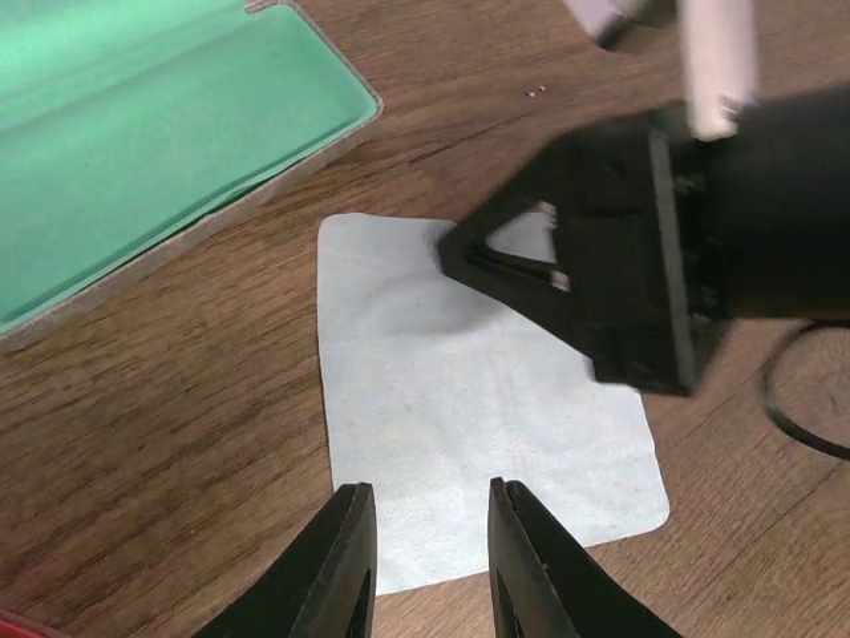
Q: What is the separation between the fingertips and the pale blue cloth at pixel (478, 398)?
Options: 17.1 inches | 2.2 inches | 4.4 inches | 8.6 inches
A: 4.4 inches
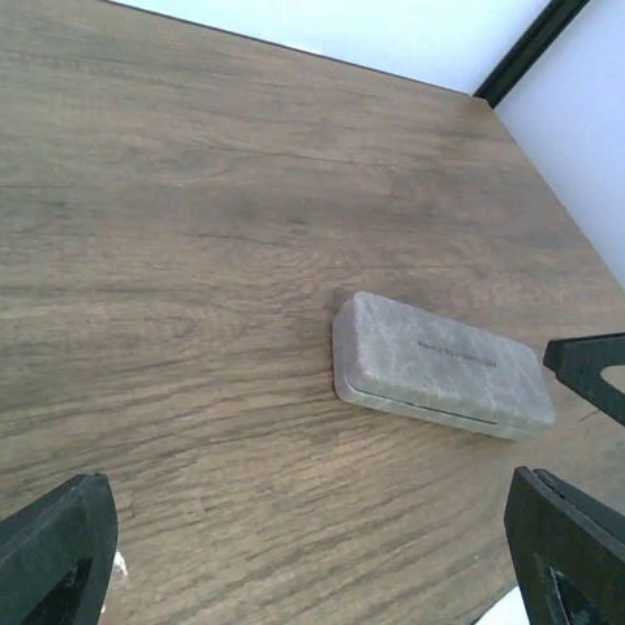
Q: What is the separation between the fingertips and the closed grey case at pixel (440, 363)?
Options: 4.8 inches | 9.8 inches
A: 9.8 inches
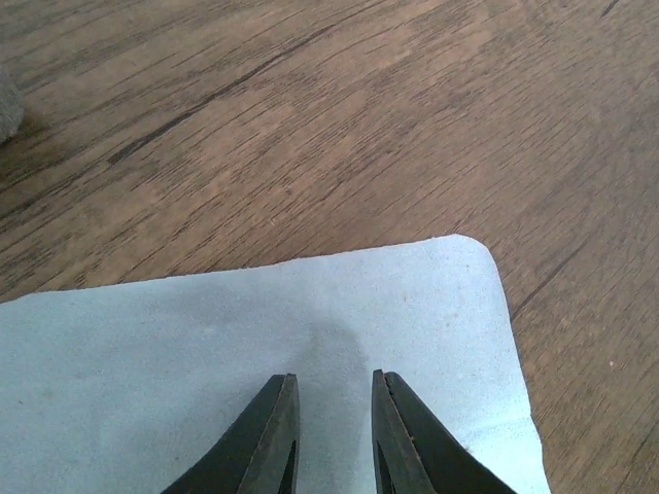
Q: What is the separation between the fingertips and the cloth at pixel (258, 341)?
A: 0.9 inches
